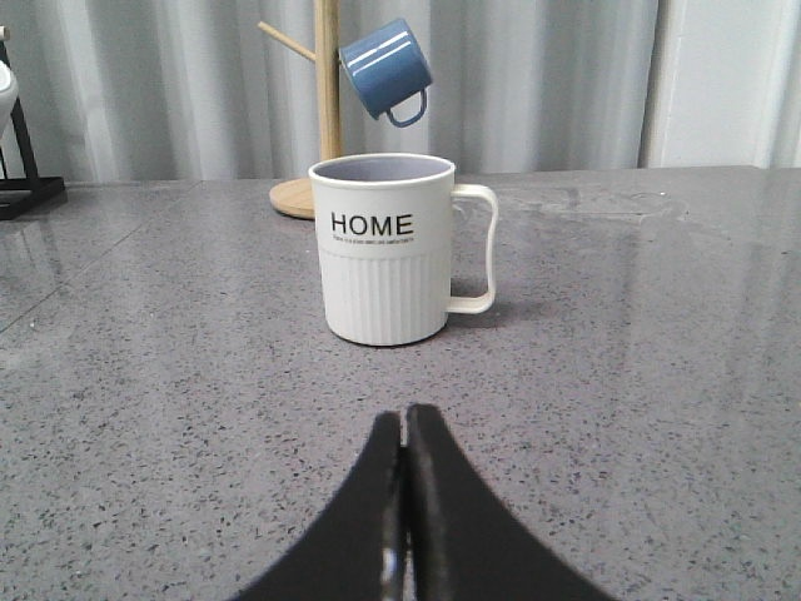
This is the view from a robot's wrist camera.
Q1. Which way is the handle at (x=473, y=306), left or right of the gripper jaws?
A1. right

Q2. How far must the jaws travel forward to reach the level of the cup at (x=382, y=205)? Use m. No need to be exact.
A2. 0.22 meters

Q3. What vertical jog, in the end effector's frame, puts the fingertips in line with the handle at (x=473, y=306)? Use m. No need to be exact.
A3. 0.07 meters down

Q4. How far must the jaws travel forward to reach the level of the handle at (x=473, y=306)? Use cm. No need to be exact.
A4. 25 centimeters

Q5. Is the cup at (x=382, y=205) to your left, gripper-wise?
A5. yes

